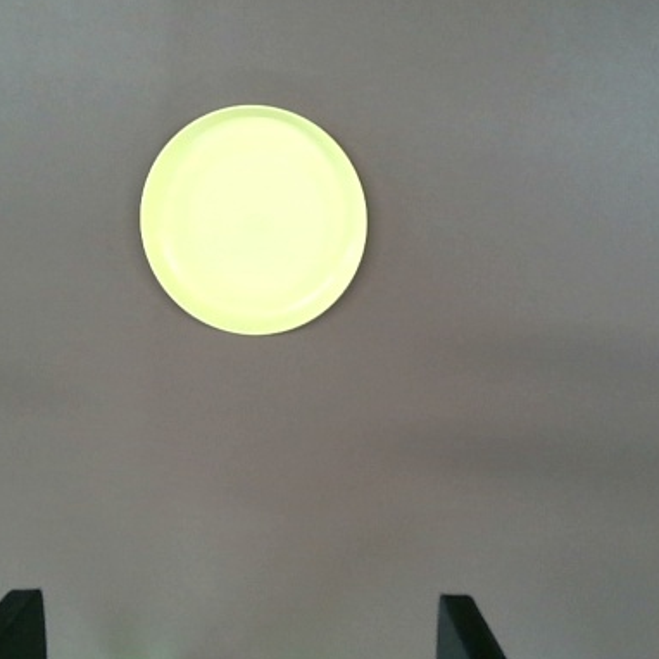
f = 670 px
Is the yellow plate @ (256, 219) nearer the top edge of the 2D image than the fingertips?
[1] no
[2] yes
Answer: [2] yes
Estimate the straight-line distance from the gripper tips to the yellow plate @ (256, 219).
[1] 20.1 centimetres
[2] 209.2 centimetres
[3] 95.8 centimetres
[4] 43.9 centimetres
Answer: [4] 43.9 centimetres
